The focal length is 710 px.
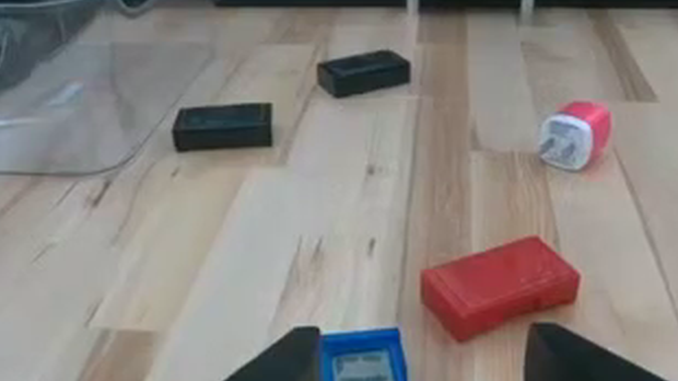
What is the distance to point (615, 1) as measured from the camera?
676 millimetres

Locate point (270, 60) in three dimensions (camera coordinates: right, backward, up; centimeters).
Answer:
(-5.6, -59.4, 10.6)

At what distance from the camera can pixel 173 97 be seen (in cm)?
52.2

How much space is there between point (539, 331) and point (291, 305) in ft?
0.753

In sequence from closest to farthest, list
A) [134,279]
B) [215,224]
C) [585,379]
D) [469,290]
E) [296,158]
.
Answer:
1. [585,379]
2. [469,290]
3. [134,279]
4. [215,224]
5. [296,158]

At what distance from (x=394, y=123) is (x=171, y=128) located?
0.498 ft

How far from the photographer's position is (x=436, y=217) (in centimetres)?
37.8

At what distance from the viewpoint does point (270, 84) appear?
1.806 ft

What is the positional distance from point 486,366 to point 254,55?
1.291 ft

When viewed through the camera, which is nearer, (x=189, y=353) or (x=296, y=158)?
(x=189, y=353)

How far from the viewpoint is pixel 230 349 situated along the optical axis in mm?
300

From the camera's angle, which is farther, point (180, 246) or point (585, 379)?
point (180, 246)

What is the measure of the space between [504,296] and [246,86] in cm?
31.5

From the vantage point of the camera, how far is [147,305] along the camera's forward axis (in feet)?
1.076

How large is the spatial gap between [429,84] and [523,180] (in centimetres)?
15.4

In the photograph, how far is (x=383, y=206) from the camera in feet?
1.284

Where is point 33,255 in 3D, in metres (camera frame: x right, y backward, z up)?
(-0.157, -0.368, -0.034)

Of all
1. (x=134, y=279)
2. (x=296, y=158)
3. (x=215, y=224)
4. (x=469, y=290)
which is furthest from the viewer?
(x=296, y=158)

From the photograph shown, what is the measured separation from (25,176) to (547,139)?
1.044 ft

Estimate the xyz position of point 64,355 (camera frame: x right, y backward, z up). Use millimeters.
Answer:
(-117, -302, -71)

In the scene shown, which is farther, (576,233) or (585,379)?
(576,233)

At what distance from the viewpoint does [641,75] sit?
0.532m

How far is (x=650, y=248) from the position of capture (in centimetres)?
34.4
